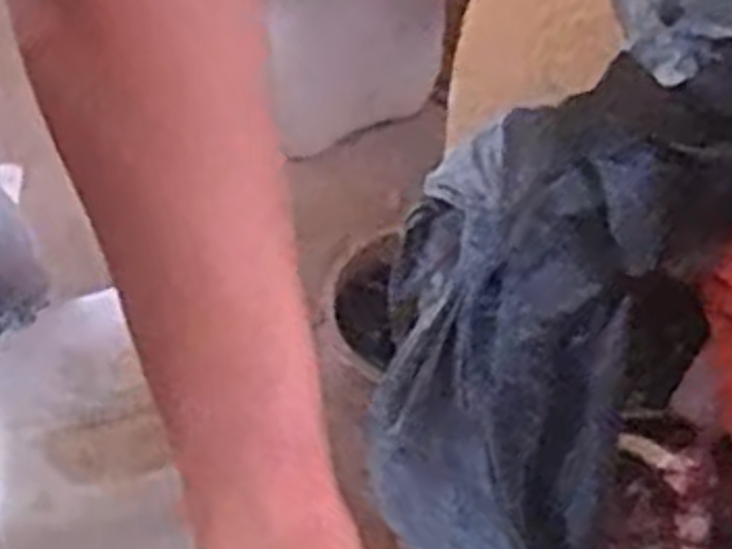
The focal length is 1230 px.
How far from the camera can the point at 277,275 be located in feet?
1.108

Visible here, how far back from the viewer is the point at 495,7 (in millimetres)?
781

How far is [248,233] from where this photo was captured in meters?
0.335

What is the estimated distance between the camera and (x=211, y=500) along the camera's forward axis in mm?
317

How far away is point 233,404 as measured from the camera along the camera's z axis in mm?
321

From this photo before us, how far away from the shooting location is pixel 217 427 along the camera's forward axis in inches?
12.58

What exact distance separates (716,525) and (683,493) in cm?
2.1

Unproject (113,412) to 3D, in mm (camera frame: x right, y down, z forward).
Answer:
(-222, 122, 1075)

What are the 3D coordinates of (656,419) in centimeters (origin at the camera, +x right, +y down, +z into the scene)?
(15.2, 7.6, 64.5)

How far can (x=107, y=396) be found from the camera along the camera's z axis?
107.4 cm

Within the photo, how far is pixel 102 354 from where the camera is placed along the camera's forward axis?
42.70 inches

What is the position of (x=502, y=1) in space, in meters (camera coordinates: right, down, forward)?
(0.086, -0.173, 0.780)

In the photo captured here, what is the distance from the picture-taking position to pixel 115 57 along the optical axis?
337mm
